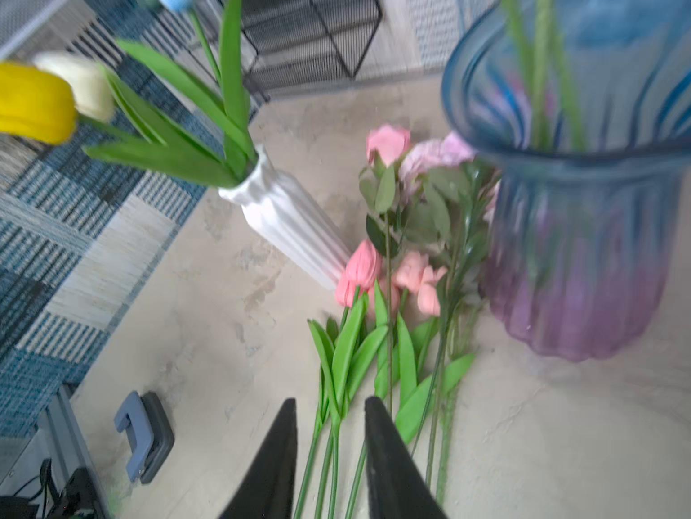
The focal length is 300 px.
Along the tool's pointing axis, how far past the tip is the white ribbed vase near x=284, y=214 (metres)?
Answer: About 0.193 metres.
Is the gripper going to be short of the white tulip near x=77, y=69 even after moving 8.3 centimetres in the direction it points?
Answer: yes
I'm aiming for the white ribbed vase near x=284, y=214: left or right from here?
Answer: The answer is left.
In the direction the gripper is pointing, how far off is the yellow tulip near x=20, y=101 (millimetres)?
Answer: Estimated 97 millimetres.
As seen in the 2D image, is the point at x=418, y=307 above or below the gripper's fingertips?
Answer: The point at x=418, y=307 appears above the gripper's fingertips in the 2D image.
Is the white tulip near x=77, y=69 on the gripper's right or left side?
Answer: From what I can see, left.
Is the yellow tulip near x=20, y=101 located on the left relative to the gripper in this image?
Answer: yes
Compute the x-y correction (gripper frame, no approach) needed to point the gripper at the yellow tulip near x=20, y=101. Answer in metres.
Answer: Move the gripper 0.153 metres left and 0.081 metres up.
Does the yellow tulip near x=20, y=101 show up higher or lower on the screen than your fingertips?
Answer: The yellow tulip near x=20, y=101 is higher in the shot.
